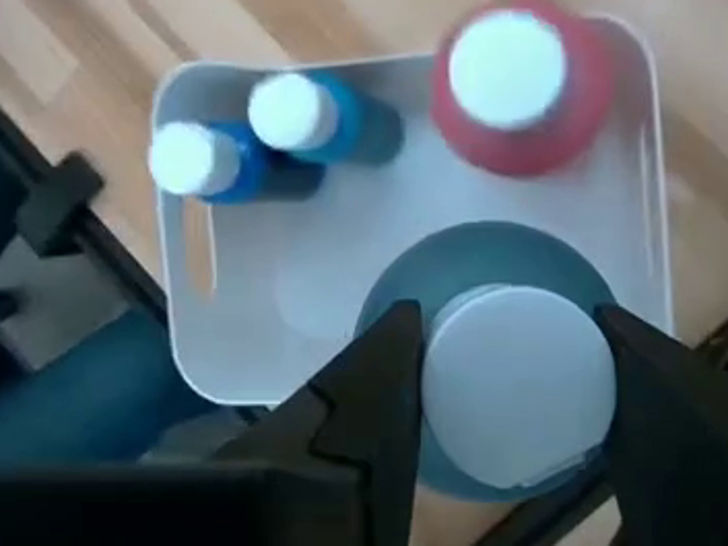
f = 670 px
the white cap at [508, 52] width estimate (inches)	1.1
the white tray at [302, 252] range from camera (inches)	13.7
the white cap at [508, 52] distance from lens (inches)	6.0
